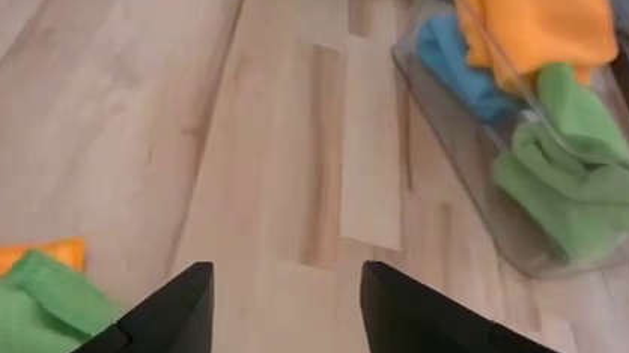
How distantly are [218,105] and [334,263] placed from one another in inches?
5.17

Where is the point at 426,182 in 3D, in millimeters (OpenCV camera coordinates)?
(77, 5, 359)

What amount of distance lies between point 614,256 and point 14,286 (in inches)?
15.57

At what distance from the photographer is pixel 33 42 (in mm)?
303

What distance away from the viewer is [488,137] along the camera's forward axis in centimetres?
40.5

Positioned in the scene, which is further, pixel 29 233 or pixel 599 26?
pixel 599 26

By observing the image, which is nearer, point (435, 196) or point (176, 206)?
point (176, 206)

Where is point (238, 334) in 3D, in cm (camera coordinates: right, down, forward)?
(-3.9, 8.2, 24.6)

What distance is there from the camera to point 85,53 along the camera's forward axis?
314 millimetres

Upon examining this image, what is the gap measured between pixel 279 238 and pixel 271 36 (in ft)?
0.592

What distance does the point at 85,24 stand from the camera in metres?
0.328

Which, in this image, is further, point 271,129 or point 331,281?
point 271,129

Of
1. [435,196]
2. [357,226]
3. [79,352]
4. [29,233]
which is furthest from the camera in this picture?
[435,196]

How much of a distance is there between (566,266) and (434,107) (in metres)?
0.150

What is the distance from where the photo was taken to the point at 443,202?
35.4cm

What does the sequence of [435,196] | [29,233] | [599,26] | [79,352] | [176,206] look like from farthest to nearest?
[599,26], [435,196], [176,206], [29,233], [79,352]

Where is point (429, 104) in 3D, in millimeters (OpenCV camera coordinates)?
(90, -57, 408)

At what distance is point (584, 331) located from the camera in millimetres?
333

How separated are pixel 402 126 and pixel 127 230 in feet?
0.726

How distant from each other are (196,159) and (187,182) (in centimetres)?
1.8

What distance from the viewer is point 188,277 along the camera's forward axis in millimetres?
93

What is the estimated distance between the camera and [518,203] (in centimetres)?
37.7

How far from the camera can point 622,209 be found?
0.326m
